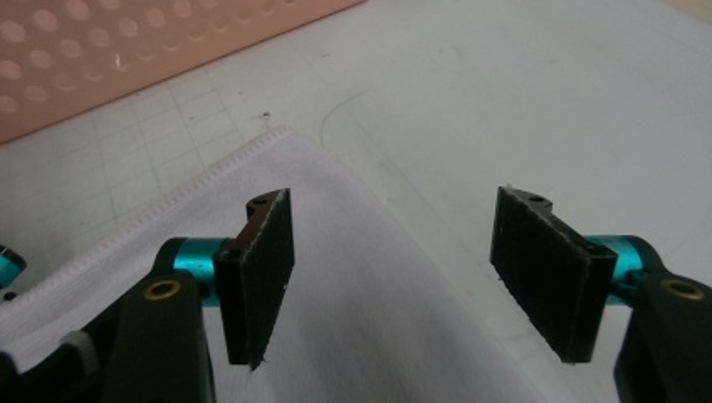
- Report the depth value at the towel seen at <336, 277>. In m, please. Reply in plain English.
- 0.150 m from the camera.
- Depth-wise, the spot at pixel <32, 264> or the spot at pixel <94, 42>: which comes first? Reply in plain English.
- That would be the spot at pixel <32, 264>.
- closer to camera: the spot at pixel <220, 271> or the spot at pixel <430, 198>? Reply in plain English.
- The spot at pixel <220, 271> is the nearer one.
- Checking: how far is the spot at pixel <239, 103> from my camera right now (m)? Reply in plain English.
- It's 0.211 m away.
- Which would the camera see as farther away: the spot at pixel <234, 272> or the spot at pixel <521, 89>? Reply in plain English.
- The farther one is the spot at pixel <521, 89>.
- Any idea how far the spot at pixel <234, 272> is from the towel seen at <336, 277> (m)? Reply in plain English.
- I get 0.084 m.
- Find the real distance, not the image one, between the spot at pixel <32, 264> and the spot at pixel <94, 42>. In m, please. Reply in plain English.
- That's roughly 0.116 m.
